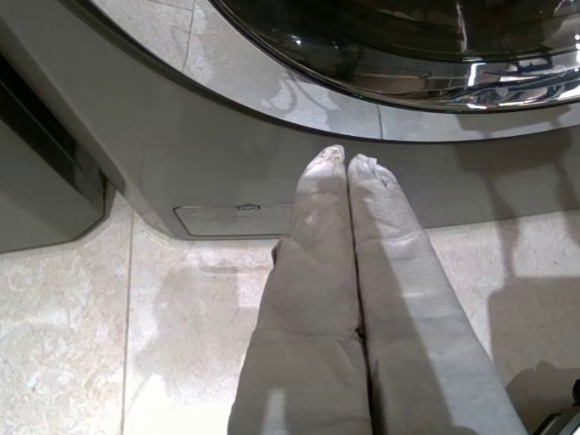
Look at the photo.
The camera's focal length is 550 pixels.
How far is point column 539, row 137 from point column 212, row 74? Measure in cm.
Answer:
29.9 cm.
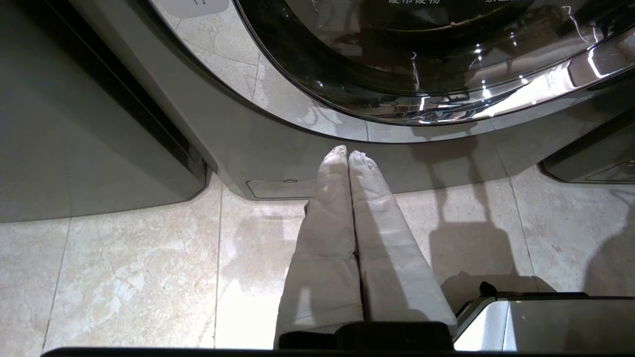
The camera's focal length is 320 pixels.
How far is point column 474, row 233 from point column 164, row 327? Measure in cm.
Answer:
67.2 cm.
